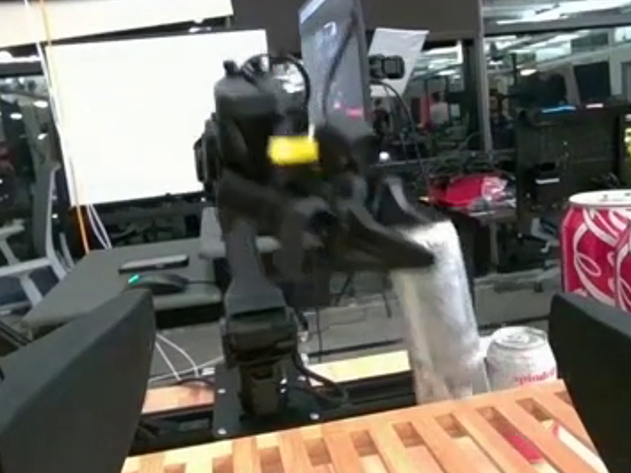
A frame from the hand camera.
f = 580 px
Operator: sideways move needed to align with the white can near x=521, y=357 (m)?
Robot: That's 0.165 m right.
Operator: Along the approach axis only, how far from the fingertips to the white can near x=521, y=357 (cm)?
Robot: 31.7 cm along the approach axis.
